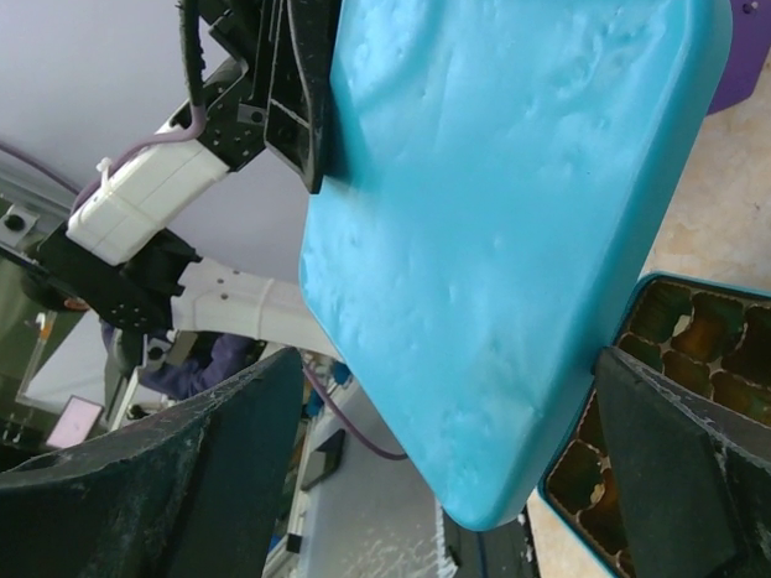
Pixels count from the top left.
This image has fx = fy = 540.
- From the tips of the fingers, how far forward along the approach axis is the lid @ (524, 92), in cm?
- 5.6 centimetres.
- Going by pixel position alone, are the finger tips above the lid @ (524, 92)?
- No.
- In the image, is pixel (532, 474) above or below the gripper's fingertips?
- Below.
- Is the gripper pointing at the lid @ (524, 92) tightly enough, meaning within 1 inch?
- No
